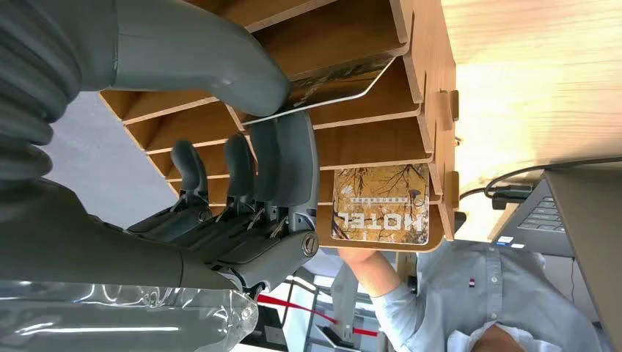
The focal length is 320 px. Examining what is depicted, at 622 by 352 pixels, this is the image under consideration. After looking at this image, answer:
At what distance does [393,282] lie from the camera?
67.0cm

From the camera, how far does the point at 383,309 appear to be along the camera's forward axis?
2.226 feet

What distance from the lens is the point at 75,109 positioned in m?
2.000
